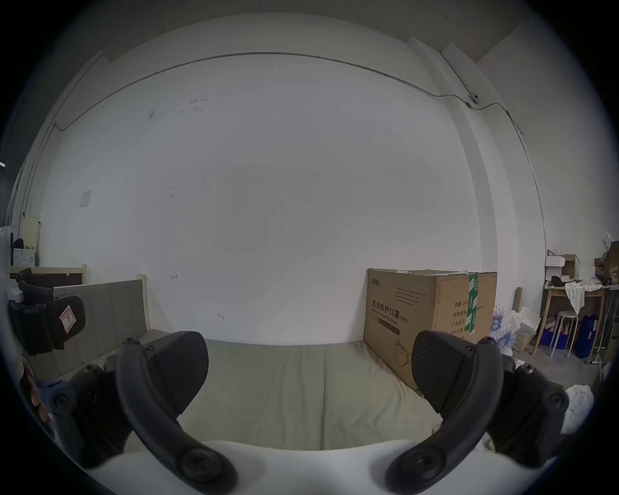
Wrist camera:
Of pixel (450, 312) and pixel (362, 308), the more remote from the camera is pixel (362, 308).
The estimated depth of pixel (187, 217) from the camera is 100.0 cm.
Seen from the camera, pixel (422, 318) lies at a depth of 60.1 cm.
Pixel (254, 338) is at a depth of 101.3 cm.
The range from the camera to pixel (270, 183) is 108.9 cm.
